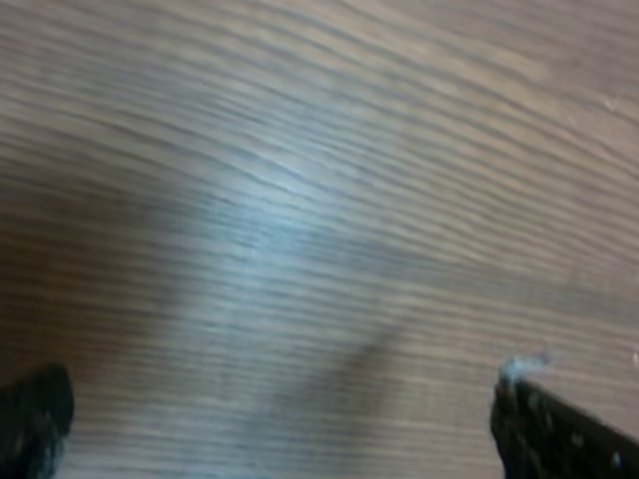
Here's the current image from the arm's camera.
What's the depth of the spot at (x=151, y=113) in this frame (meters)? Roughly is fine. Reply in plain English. Measured from the camera, the spot at (x=151, y=113) is 0.11 metres away.
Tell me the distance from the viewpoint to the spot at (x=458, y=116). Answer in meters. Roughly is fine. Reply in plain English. The spot at (x=458, y=116) lies at roughly 0.14 metres from the camera.
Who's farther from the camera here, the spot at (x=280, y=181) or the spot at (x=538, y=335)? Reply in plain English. From the camera's viewpoint, the farther of the spot at (x=280, y=181) and the spot at (x=538, y=335) is the spot at (x=538, y=335).
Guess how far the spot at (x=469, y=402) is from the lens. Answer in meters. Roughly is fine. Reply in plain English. The spot at (x=469, y=402) appears at a camera distance of 0.14 metres.
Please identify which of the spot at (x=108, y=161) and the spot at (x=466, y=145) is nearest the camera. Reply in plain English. Weighing the spot at (x=108, y=161) against the spot at (x=466, y=145) for camera distance, the nearer is the spot at (x=108, y=161).
